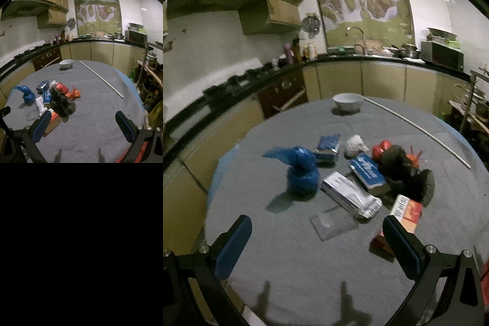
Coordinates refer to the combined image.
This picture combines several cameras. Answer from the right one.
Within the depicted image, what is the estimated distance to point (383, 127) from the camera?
1.588 ft

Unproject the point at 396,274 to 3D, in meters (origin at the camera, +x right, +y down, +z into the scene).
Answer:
(0.115, 0.172, 0.177)

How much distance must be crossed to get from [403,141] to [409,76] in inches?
46.95

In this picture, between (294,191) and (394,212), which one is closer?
(394,212)

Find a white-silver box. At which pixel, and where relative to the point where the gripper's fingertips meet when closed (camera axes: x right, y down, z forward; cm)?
(349, 194), offset (5.4, 1.8, 15.9)

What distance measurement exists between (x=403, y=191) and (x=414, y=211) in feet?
0.18

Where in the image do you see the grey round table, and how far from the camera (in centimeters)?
(291, 263), 21.1 centimeters

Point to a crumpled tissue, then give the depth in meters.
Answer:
(354, 147), 0.367 meters

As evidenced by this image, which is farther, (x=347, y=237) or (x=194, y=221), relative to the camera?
(x=194, y=221)

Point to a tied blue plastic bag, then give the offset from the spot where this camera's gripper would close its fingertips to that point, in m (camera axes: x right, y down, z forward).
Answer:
(302, 172), offset (-0.035, -0.024, 0.156)

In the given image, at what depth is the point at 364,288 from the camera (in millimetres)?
170

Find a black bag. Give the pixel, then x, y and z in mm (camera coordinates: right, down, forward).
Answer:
(407, 168), at (150, 8, 256)

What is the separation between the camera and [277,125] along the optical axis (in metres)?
0.58

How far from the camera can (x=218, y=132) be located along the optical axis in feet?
1.41

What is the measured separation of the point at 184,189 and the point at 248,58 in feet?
4.61

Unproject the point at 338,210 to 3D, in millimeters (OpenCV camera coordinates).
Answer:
(24, 89, 283)

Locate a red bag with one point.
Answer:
(382, 150)

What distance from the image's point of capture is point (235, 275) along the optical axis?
0.615ft

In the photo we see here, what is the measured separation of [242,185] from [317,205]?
21.1 centimetres

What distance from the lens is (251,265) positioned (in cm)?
20.6

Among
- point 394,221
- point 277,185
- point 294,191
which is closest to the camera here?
point 394,221

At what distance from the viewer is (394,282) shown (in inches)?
6.62

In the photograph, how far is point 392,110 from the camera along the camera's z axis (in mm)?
582
